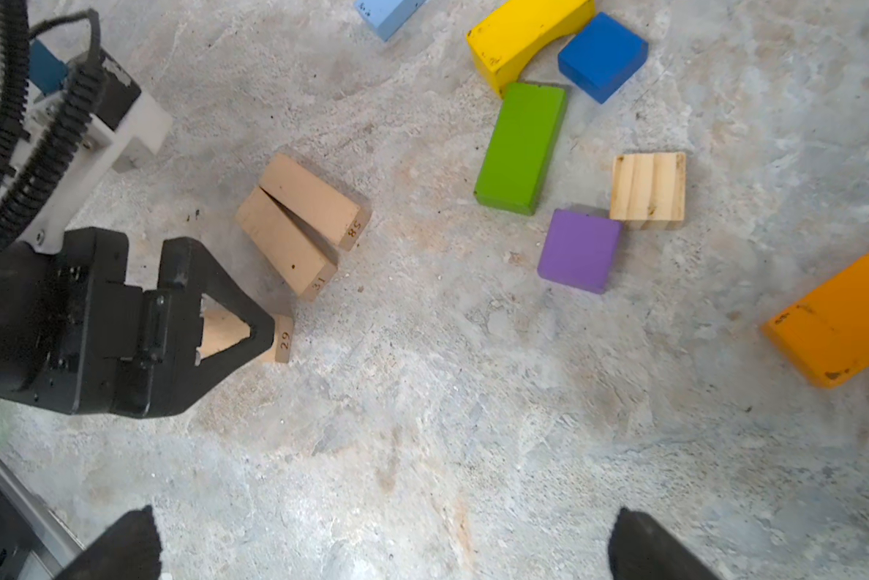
Work out how far left or right the dark-blue cube @ (604, 55) is from the claw. Tell me briefly.
About 11.3 centimetres to the right, I think.
Give the end-effector-frame move to the green bar, all three parts. Tell me briefly.
You'd move 7.9 centimetres to the right, 3.6 centimetres up and 19.0 centimetres forward.
gripper has to go right for the purple cube @ (579, 247)?
yes
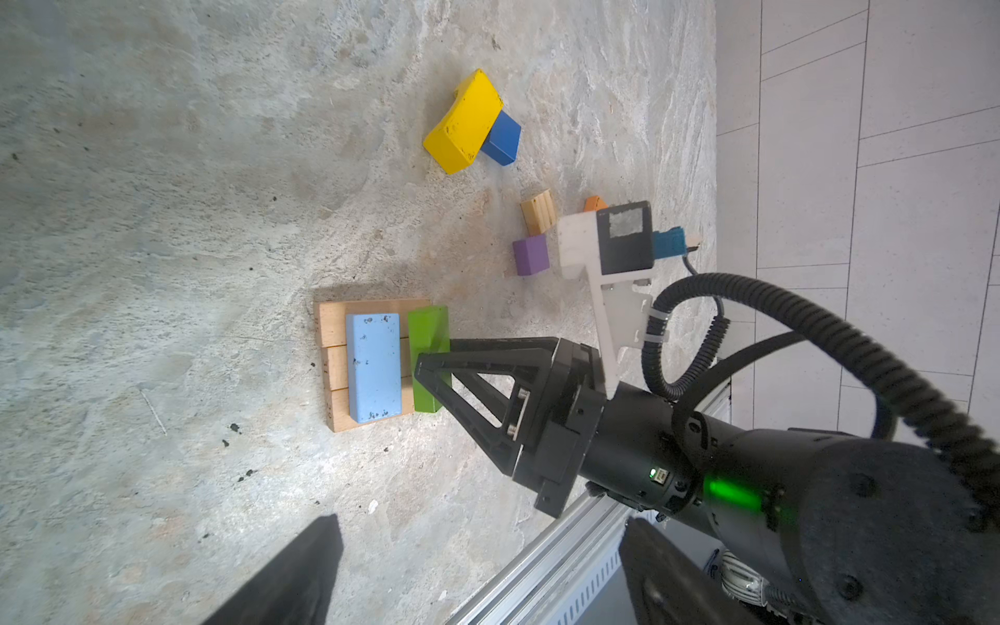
Work out how far left or right the purple cube @ (529, 248) is from the claw. Tell me briefly.
About 4.5 centimetres to the right, I think.
Give the end-effector-frame move to the dark-blue cube @ (505, 133), all three parts. Tell me briefly.
You'd move 2.3 centimetres to the right, 9.7 centimetres up and 25.7 centimetres forward.
gripper has to go right for the yellow painted block @ (456, 137)?
no
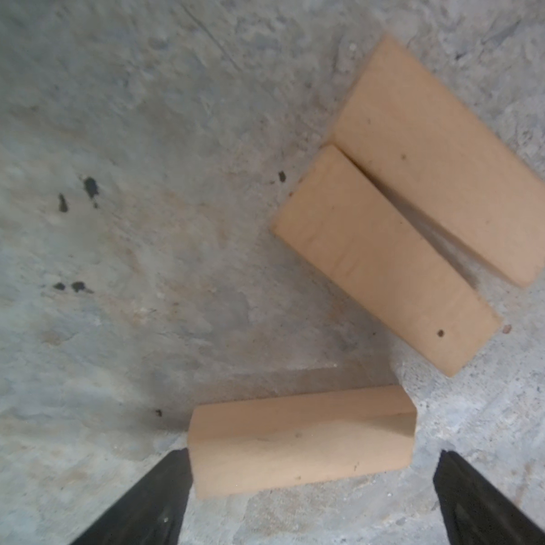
Work out how far left or right the plain tan wooden bar @ (403, 129) is from the claw. Tell me briefly.
About 2.3 centimetres to the right, I think.
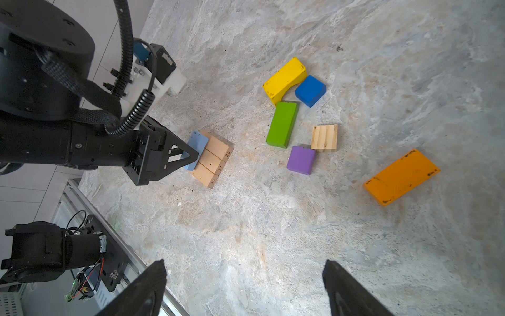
Work out how far left or right the dark-blue cube @ (311, 90) is from the claw. Tell me briefly.
About 9.7 centimetres to the right, I think.
